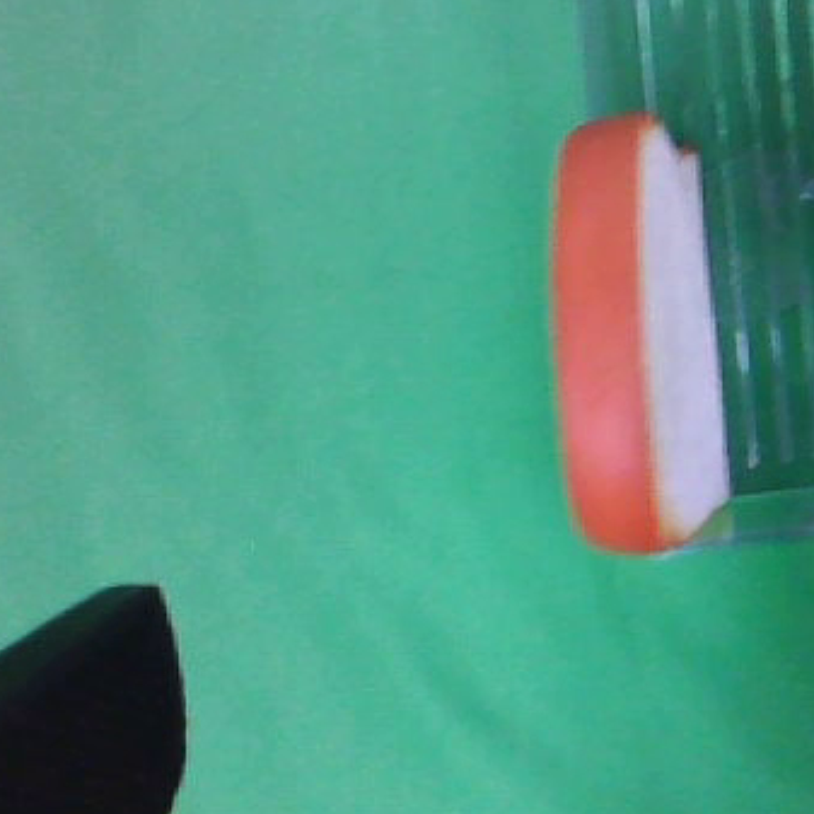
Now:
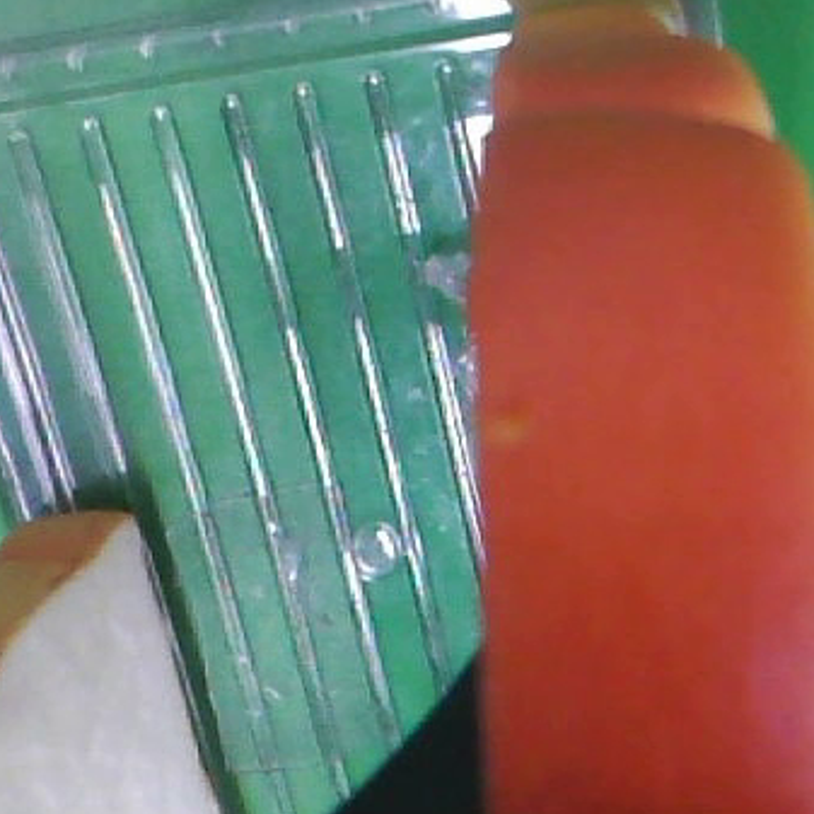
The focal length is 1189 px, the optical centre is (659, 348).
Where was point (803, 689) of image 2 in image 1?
moved
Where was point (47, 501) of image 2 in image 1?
hidden
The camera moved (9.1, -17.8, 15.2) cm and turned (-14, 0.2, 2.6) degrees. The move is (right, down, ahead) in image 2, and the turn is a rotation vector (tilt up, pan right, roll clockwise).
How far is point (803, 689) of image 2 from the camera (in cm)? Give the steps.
In image 1: it moved, so can't triangulate
Estimated depth ~ 6.0 cm
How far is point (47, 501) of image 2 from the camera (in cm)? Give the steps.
In image 1: hidden, so can't triangulate
Estimated depth ~ 19.9 cm
